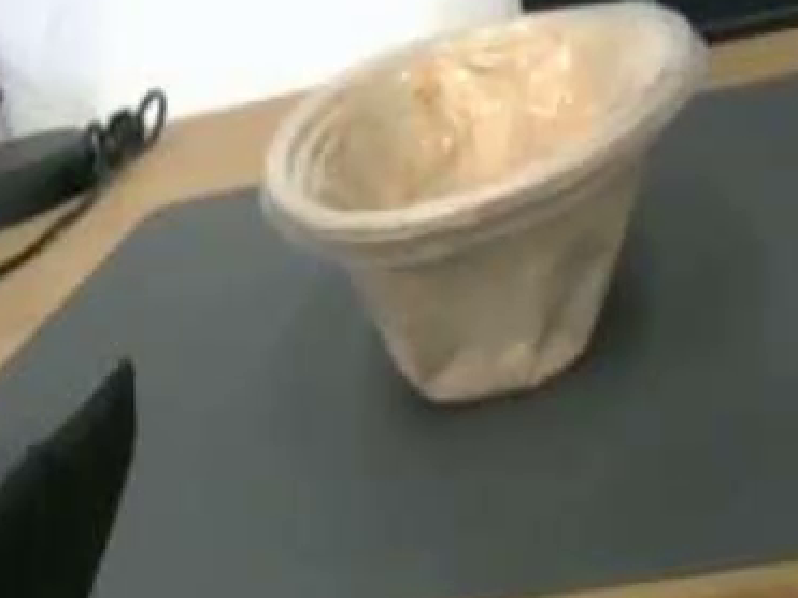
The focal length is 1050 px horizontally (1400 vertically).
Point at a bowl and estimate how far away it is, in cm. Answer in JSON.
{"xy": [489, 190], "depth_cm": 28.7}
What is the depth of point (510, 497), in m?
0.312
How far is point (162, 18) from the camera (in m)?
0.888
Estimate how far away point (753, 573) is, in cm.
26.3
